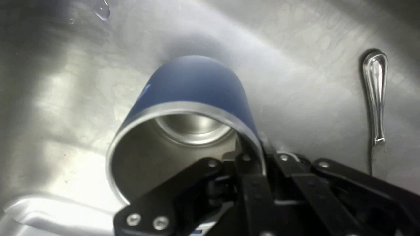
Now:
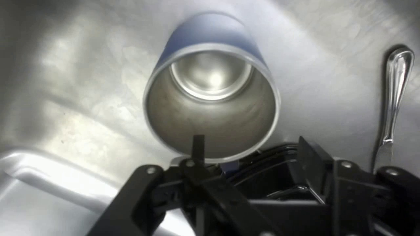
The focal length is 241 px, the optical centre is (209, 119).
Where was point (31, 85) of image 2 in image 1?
[31, 132]
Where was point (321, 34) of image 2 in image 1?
[295, 49]
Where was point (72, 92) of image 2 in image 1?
[69, 134]
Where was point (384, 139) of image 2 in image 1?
[376, 139]
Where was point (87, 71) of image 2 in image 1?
[81, 112]
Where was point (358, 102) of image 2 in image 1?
[343, 106]
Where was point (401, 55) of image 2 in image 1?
[374, 58]
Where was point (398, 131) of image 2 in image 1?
[388, 129]
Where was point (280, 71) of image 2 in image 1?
[263, 88]
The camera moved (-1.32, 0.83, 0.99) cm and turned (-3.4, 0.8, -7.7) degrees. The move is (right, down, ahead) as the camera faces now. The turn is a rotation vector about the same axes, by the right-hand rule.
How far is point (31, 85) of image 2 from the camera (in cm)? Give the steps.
In image 1: (31, 132)
Lens distortion: small
Without the rotation = (31, 132) rotated by (3.4, -0.8, 7.7) degrees = (26, 93)
Parallax in y = 93 - 85 = 8 px, too small to triangulate
Depth by eye ≈ 25.4 cm
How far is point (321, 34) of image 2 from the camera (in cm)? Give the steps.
In image 1: (295, 49)
Lens distortion: small
Without the rotation = (295, 49) rotated by (3.4, -0.8, 7.7) degrees = (302, 46)
Parallax in x = 302 - 321 = -19 px
Pixels from centre = 302 - 209 = 93 px
Depth = (focal length * move right - pixels from centre * move ahead) / parallax = (241 * (-1.32) - 93 * 0.99) / (-19) = (-318.12 - 92.07) / (-19) = -410.19 / (-19) = 21.6 cm
